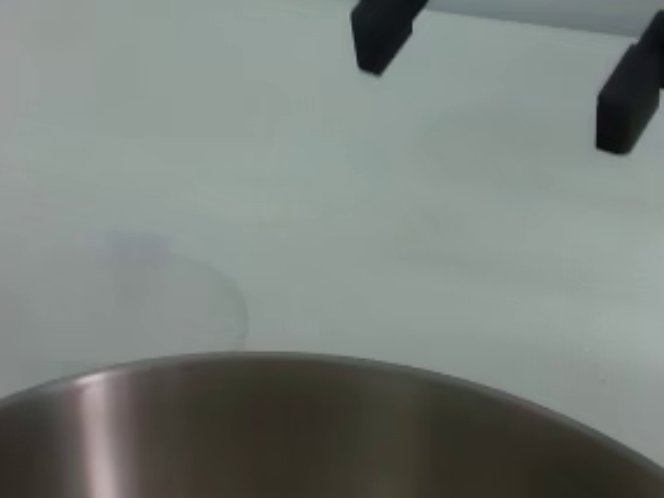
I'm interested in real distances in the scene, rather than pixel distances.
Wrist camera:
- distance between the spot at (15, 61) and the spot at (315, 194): 204 mm.
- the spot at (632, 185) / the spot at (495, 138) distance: 70 mm.
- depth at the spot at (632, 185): 653 mm.
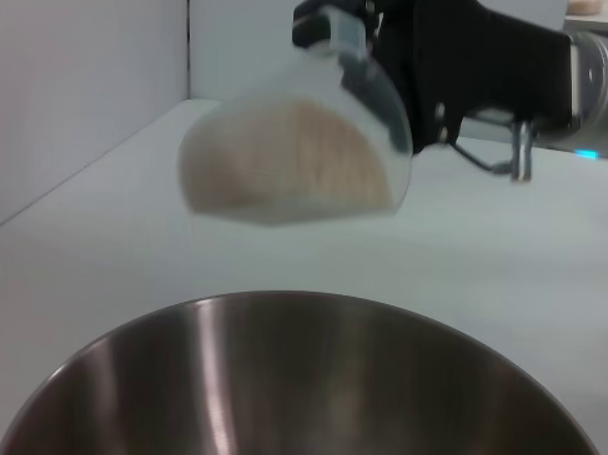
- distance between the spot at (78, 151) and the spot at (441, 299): 354 mm.
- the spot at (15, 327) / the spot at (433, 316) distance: 276 mm.
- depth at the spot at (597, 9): 1613 mm.
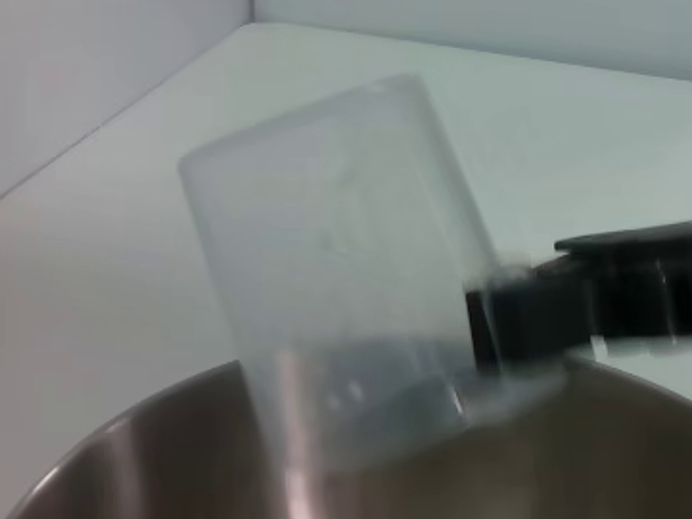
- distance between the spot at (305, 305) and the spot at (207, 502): 207 mm.
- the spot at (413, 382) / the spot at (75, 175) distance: 347 mm.
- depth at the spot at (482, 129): 723 mm.
